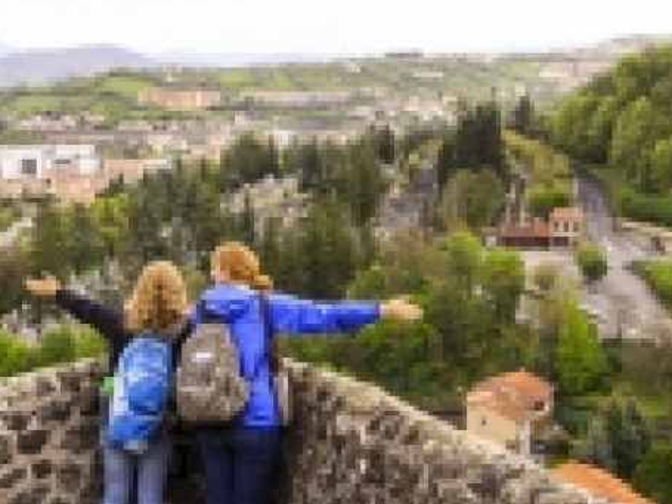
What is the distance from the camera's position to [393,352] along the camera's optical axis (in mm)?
57081

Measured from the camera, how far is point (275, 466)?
244 inches

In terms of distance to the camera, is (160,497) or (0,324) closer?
(160,497)

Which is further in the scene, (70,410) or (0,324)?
(0,324)

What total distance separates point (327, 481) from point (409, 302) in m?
1.09

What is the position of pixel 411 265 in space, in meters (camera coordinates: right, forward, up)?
(4.48, 64.05, -0.79)

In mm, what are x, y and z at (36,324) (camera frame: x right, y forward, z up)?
(-20369, 71722, -4925)

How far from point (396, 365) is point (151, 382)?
52.2 metres

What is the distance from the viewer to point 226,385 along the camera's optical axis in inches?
215

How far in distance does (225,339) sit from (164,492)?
1.37 meters

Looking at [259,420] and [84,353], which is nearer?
[259,420]

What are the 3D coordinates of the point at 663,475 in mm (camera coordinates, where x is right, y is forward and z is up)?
(13218, 43912, -9002)

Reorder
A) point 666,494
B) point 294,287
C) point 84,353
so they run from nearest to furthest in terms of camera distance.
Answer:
point 666,494 → point 84,353 → point 294,287

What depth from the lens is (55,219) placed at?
72.0 metres

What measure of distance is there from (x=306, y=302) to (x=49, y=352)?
51675 millimetres

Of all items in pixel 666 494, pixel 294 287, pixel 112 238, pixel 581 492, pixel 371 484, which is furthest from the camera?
pixel 112 238

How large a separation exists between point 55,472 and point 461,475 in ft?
8.33

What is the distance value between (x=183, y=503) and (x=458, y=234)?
6109 centimetres

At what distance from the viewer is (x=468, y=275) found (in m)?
63.9

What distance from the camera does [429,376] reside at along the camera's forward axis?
58008mm

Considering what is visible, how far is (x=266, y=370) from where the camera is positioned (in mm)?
5719

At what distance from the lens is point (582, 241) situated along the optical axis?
7608 centimetres

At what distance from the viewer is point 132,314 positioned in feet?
19.1
